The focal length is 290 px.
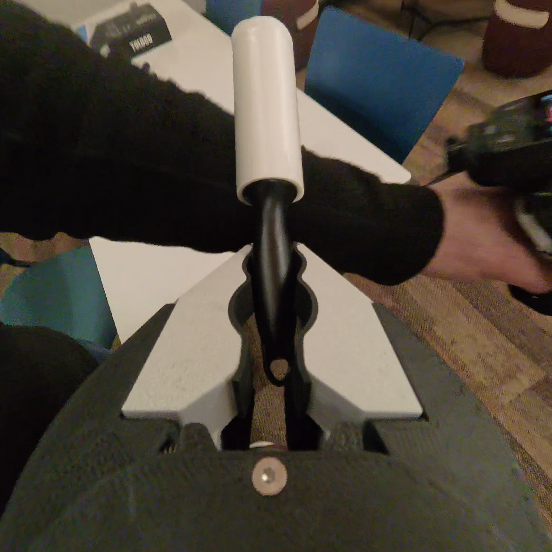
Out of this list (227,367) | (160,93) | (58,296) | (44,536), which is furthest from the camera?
(58,296)

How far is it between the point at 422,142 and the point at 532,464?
5.108 feet

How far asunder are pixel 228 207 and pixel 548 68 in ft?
8.637

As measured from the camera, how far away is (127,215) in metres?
0.190

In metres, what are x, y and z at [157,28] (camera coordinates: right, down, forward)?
(-0.480, -1.002, 1.166)

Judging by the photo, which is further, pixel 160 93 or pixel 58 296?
pixel 58 296

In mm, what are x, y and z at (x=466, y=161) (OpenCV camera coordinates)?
(107, -65, 166)

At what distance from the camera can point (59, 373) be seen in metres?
0.266

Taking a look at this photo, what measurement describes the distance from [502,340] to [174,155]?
1.393 meters

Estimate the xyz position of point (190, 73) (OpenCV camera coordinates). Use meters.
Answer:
(-0.318, -0.755, 1.073)

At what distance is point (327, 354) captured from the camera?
77mm

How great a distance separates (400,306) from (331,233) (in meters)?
1.214

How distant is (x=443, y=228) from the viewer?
18.2 cm

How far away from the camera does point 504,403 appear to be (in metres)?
1.059

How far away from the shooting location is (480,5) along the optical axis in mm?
2230

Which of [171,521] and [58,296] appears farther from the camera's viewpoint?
[58,296]

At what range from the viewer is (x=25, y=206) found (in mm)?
178

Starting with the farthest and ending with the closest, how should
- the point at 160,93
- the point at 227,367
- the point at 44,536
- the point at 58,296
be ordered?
the point at 58,296 > the point at 160,93 > the point at 227,367 > the point at 44,536

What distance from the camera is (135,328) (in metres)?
0.616

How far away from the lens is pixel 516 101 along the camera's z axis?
6.20 inches

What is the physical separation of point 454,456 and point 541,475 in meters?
1.356

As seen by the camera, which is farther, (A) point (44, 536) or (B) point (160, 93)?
(B) point (160, 93)

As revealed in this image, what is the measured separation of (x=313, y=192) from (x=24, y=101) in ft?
0.531
